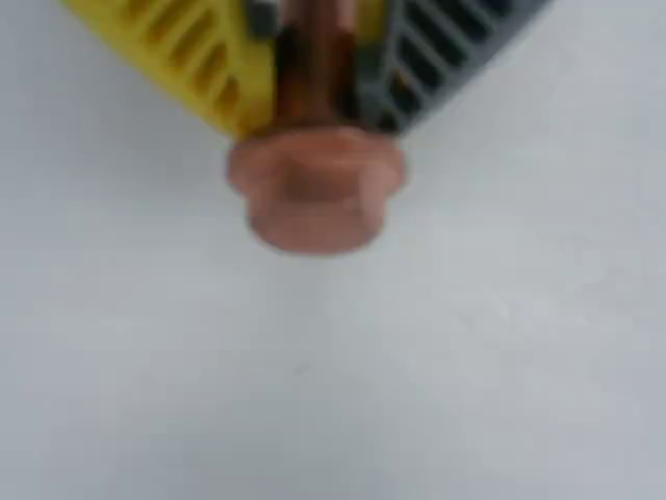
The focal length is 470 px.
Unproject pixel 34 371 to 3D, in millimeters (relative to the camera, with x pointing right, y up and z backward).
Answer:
(-99, -44, -163)

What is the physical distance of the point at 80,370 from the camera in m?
0.164

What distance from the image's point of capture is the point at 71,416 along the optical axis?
15.8cm

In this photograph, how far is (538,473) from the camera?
0.531 feet

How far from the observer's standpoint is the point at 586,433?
16.8 cm

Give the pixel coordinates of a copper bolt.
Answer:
(314, 188)

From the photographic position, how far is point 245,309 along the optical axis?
0.583 feet

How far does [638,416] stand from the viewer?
0.564 ft

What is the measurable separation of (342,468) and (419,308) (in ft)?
0.208

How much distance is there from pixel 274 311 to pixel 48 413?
0.082 metres

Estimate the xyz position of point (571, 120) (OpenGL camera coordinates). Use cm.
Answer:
(11.8, 5.8, -22.4)

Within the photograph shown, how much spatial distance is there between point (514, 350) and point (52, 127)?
0.684 ft

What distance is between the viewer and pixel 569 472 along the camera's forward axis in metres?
0.163

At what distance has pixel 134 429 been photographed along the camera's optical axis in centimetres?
15.8
